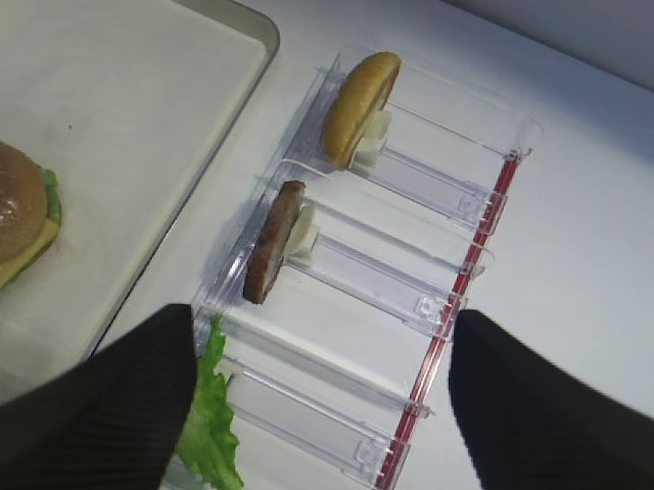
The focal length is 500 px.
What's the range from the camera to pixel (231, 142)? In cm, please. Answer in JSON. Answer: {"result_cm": 42.8}
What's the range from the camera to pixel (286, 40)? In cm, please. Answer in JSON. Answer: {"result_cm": 45.9}
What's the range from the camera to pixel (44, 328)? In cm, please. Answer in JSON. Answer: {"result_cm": 37.3}
